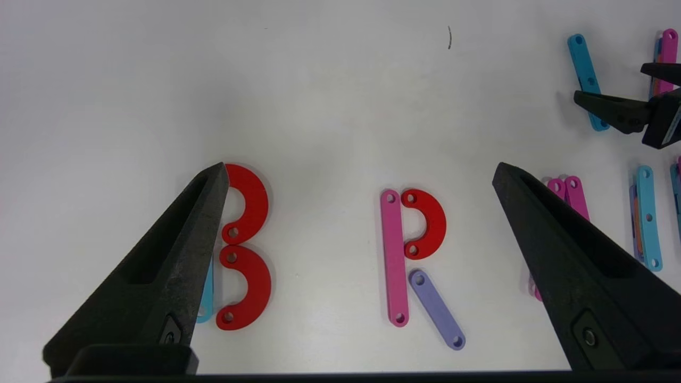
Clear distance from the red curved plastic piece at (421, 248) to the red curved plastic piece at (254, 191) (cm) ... 13.1
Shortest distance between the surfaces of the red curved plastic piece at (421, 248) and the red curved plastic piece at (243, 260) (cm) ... 13.0
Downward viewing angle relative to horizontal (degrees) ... 77
